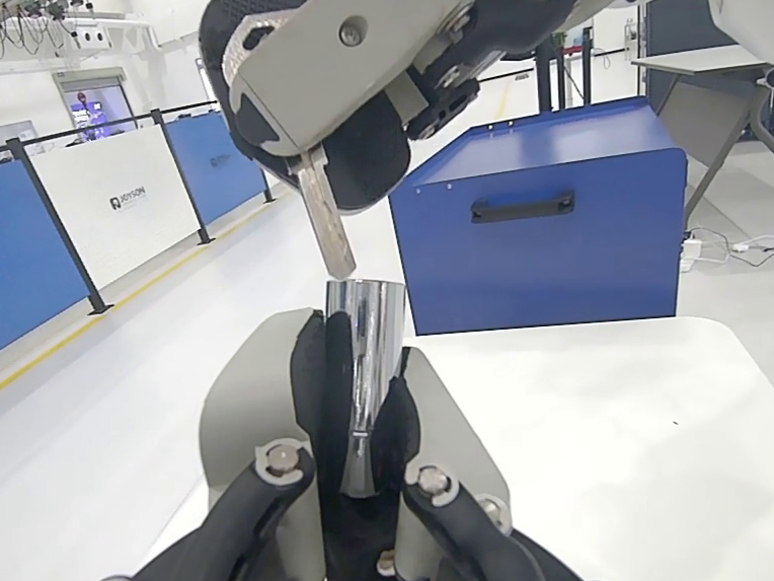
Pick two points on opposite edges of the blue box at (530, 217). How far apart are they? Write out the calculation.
Physical size ~ 39.9 cm
Edge pixels: (395, 230), (683, 204)
Size in the image = sqrt((683 - 395)**2 + (230 - 204)**2) = 289 px
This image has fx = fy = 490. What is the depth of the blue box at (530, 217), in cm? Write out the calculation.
Depth = focal length * physical size / size in the image = 490 * 39.9 / 289 = 67.7 cm
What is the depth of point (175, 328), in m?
2.808
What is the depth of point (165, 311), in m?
3.119
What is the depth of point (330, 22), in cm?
9.8
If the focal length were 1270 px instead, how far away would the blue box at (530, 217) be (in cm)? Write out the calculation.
Depth = focal length * physical size / size in the image = 1270 * 39.9 / 289 = 175.3 cm
